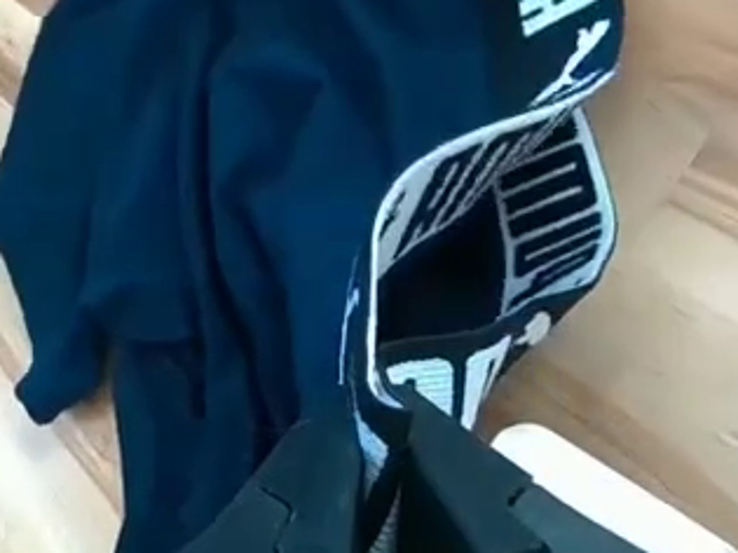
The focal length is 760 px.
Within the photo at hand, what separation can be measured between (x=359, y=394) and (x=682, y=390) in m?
0.13

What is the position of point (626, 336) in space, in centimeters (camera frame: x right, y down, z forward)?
(6.8, 1.6, 21.0)

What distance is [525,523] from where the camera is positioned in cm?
6.7

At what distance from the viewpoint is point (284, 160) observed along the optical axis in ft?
0.87

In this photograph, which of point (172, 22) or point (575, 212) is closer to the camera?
point (575, 212)

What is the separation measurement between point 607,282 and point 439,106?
0.07 meters

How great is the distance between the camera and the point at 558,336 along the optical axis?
0.22m

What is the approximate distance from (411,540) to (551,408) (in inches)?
5.57

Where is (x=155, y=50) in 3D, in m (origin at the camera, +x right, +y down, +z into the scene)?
(-0.087, -0.092, 0.302)

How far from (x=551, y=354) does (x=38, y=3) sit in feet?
1.03

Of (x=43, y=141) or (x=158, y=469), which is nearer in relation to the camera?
(x=158, y=469)

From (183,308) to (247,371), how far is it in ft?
0.12

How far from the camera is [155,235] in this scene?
0.924 ft

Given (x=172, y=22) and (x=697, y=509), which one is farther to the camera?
(x=172, y=22)

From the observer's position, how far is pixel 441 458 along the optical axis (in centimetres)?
8.0

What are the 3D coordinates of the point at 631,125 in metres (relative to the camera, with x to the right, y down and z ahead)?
(0.072, -0.042, 0.219)

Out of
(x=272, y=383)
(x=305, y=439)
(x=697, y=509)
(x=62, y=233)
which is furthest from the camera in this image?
(x=62, y=233)

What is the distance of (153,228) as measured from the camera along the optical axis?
28.3 centimetres

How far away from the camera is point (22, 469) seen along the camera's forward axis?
322 mm

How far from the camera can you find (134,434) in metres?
0.27

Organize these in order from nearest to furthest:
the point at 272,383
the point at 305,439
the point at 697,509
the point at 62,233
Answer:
the point at 305,439 < the point at 697,509 < the point at 272,383 < the point at 62,233

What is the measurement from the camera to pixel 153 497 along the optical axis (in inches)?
10.30

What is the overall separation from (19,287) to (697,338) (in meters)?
0.26
